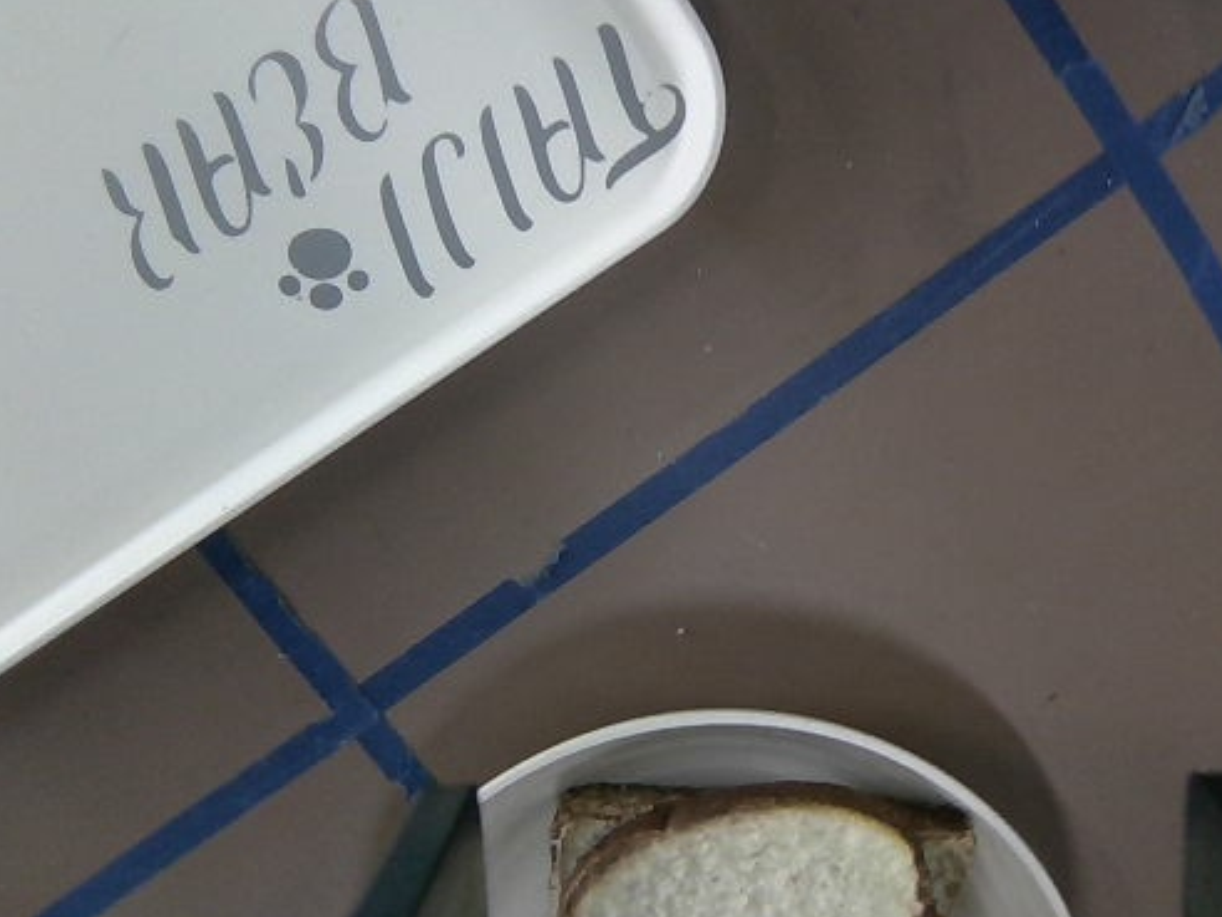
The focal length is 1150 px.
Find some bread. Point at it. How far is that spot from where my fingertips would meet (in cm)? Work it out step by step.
Where the fingertips would meet: at (827, 811), depth ≈ 16.0 cm
Bread: at (788, 883), depth ≈ 29.0 cm
Ahead = object depth - fingertip depth = 29.0 - 16.0 = 13.0 cm
Right of the fingertips ≈ -0.1 cm
Down from the fingertips ≈ 6.7 cm
Total distance = sqrt(ahead^2 + right^2 + down^2) = sqrt(13.0^2 + (-0.1)^2 + 6.7^2) = 14.6 cm
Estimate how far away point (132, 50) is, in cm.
27.0
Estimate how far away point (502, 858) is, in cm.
29.4
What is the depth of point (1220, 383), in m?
0.300
